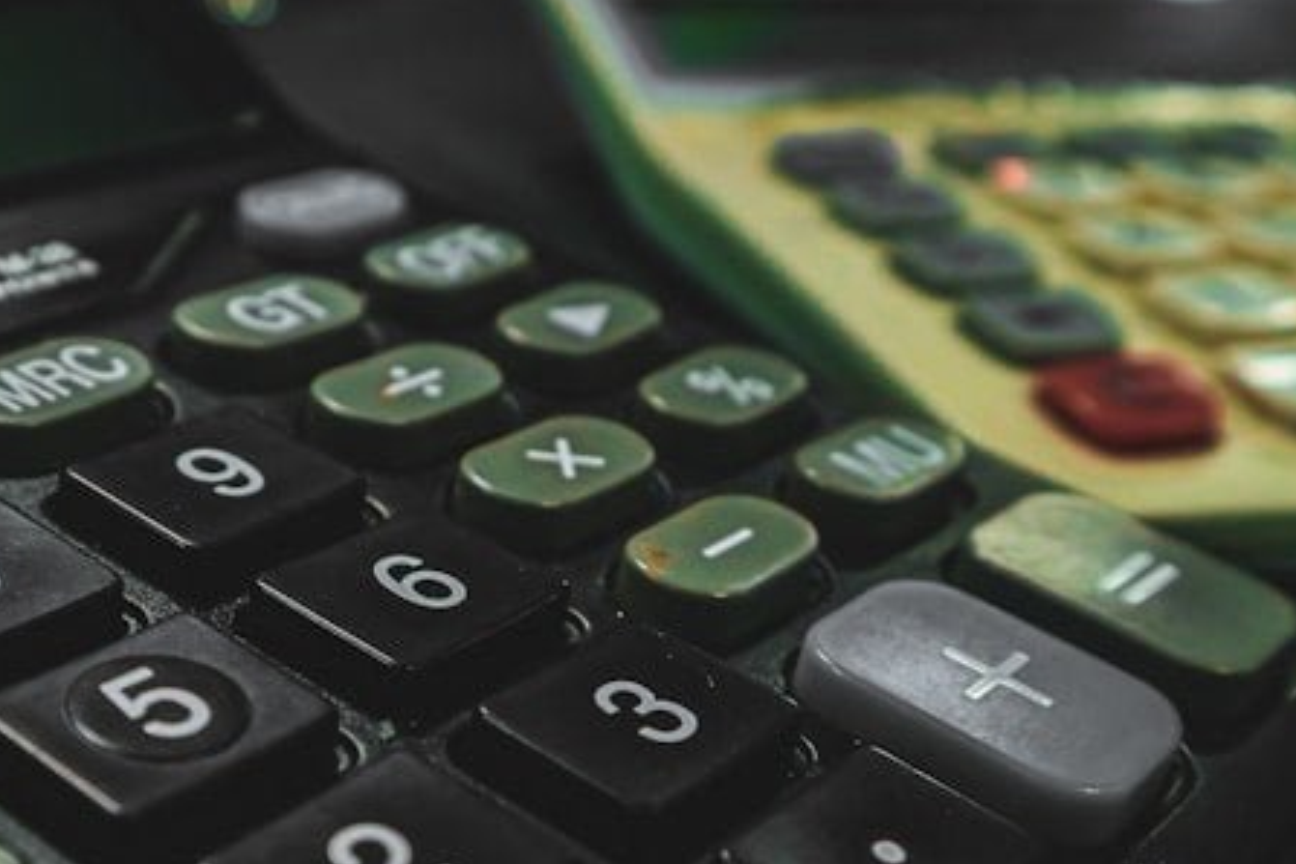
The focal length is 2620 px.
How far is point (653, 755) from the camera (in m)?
0.133
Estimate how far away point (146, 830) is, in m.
0.124
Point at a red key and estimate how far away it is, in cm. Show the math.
Location: (1132, 401)
Opposite edges: (1036, 387), (1222, 416)
Span in the image = √((1222 - 1036)² + (416 - 387)²) = 188 px
True span ≈ 1.3 cm
Depth = focal length × true span / span in the image = 2620 × 1.3 / 188 = 18.1 cm
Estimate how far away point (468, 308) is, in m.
0.178
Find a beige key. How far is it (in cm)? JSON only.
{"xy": [1233, 302], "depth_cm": 20.5}
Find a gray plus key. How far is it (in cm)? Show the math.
Location: (993, 708)
Opposite edges: (810, 630), (1161, 784)
Span in the image = √((1161 - 810)² + (784 - 630)²) = 383 px
True span ≈ 2.1 cm
Depth = focal length × true span / span in the image = 2620 × 2.1 / 383 = 14.4 cm
